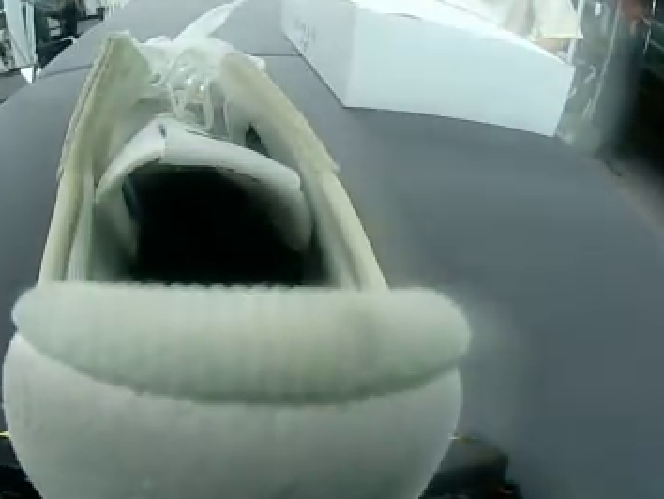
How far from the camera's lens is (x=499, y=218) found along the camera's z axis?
0.866 ft

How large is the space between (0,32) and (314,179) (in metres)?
2.390

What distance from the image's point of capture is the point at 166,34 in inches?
22.14

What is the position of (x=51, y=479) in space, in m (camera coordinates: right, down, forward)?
(-0.033, 0.029, 0.034)

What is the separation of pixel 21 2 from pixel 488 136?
2206mm

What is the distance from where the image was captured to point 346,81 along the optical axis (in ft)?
1.162

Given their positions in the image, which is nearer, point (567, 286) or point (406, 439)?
point (406, 439)

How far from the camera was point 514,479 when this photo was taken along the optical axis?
130 millimetres

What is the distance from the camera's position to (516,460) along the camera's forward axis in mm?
136

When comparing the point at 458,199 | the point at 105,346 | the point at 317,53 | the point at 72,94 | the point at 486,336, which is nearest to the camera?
the point at 105,346

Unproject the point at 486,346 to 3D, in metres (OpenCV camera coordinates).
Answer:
(0.077, 0.044, 0.178)

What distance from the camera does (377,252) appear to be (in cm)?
21.4

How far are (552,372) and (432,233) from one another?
107mm

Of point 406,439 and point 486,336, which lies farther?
point 486,336

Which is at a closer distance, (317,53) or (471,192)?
(471,192)

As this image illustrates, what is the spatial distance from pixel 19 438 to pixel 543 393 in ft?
0.646

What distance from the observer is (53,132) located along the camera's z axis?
0.274m

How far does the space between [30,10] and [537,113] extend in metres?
2.237

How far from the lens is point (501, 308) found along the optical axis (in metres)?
0.199

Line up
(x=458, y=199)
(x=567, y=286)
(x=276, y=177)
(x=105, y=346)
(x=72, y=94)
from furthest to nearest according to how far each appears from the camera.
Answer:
1. (x=72, y=94)
2. (x=458, y=199)
3. (x=567, y=286)
4. (x=276, y=177)
5. (x=105, y=346)

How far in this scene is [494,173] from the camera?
1.035 feet

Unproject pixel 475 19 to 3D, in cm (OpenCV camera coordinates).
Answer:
(25.1, -35.9, 52.9)

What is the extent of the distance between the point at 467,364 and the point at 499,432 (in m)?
0.035
